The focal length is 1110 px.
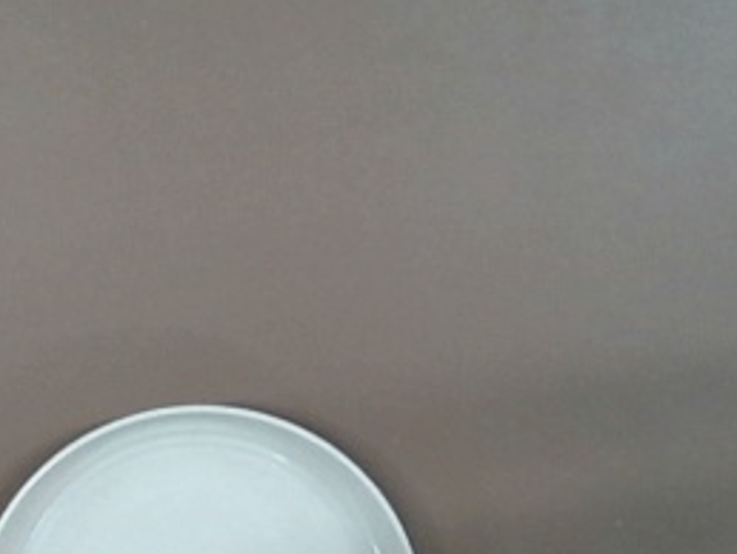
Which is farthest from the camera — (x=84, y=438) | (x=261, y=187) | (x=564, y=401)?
(x=564, y=401)

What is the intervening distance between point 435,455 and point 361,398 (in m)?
0.043

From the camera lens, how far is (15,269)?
46.9 centimetres

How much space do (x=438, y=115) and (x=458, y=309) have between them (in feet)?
0.282

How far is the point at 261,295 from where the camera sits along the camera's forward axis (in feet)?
1.613

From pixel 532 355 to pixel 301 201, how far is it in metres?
0.126

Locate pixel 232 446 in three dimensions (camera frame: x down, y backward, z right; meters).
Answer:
(0.075, -0.485, -0.060)

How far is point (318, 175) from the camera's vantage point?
0.495 meters

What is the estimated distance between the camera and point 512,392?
1.694 feet

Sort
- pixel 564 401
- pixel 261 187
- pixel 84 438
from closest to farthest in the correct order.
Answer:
pixel 84 438 < pixel 261 187 < pixel 564 401

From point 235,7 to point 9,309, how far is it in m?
0.164

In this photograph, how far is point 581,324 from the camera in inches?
20.53

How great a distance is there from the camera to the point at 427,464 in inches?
20.07

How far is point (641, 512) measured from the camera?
1.742 feet

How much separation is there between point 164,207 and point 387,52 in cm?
11.8

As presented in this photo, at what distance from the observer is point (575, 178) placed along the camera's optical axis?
518 millimetres

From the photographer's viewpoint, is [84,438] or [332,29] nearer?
[84,438]

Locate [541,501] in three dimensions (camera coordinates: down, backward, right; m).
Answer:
(0.103, -0.521, 0.077)

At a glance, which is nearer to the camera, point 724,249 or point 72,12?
point 72,12

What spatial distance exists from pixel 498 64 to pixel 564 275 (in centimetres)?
9.8

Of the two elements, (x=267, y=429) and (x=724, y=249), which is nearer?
(x=267, y=429)

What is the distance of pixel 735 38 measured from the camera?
531mm

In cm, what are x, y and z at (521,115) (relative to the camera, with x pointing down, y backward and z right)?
(-7.0, -51.2, 6.4)
